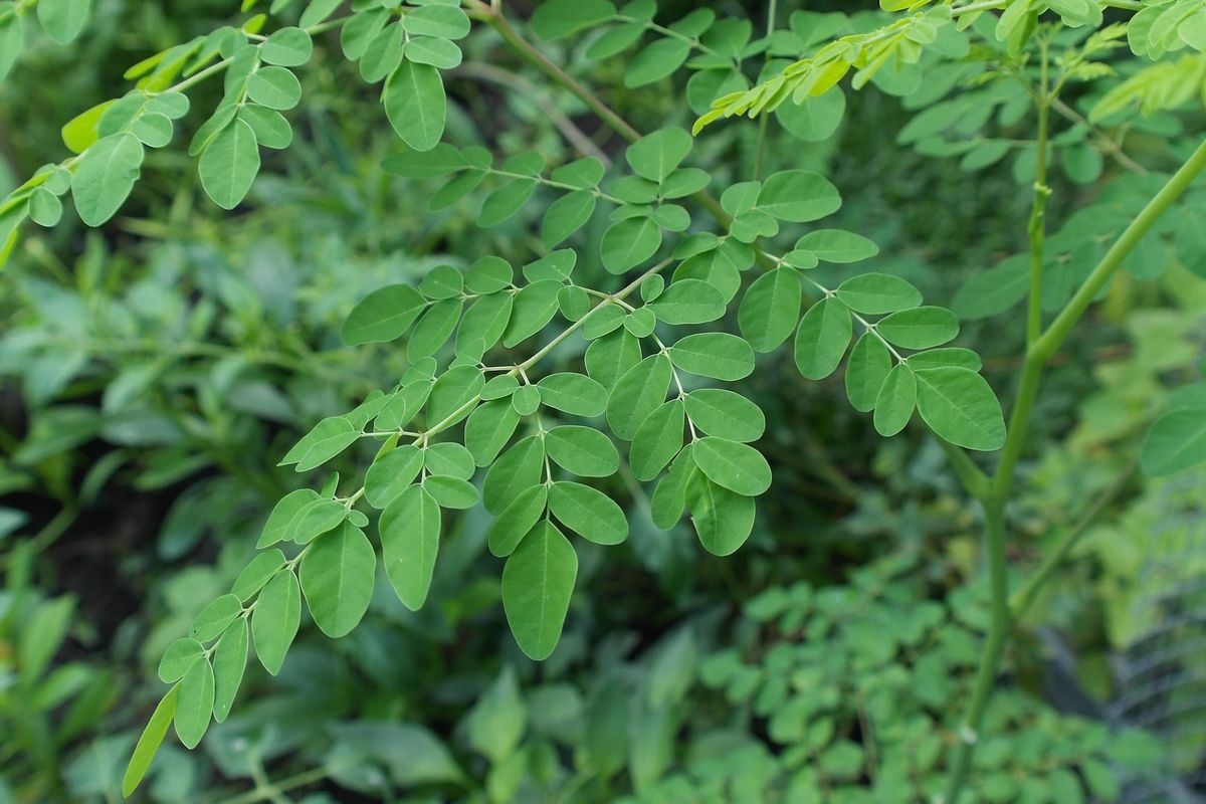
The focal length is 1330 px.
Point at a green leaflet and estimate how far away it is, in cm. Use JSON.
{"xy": [539, 590], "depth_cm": 22.5}
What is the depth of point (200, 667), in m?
0.224
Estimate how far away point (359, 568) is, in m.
0.224
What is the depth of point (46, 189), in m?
0.242
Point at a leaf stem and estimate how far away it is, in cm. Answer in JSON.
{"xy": [1066, 545], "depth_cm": 31.3}
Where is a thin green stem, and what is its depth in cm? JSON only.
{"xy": [1038, 205], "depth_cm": 25.9}
